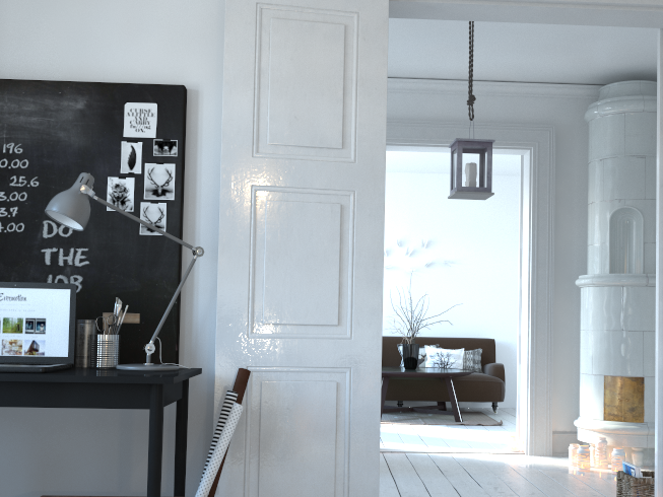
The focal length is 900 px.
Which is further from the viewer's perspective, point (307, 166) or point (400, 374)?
point (400, 374)

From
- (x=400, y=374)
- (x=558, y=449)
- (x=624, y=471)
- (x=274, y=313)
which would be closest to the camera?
(x=274, y=313)

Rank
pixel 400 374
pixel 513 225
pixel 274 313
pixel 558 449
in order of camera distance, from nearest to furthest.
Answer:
1. pixel 274 313
2. pixel 558 449
3. pixel 400 374
4. pixel 513 225

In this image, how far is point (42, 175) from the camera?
146 inches

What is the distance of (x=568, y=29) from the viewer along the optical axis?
221 inches

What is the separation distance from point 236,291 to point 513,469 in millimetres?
3160

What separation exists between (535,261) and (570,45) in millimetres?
1654

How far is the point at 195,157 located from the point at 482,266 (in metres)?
7.41

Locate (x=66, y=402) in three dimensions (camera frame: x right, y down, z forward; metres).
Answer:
(-0.87, 0.50, 2.97)

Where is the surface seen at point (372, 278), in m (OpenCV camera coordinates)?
(0.17, 0.12, 3.65)

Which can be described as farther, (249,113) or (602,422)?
(602,422)

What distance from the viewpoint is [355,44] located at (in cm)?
372

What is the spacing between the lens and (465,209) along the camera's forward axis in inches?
426

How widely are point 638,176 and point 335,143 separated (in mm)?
3361

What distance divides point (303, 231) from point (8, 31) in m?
1.48

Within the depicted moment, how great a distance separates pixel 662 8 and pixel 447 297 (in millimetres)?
7077

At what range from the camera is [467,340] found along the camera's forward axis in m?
10.5

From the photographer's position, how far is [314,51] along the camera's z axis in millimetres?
3691

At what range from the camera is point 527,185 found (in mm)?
6886

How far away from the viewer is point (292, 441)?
3548mm

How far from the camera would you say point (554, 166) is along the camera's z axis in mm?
6787

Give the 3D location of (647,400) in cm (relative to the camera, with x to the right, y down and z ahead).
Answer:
(217, 104, 606)

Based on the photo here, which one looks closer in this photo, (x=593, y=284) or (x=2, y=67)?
(x=2, y=67)
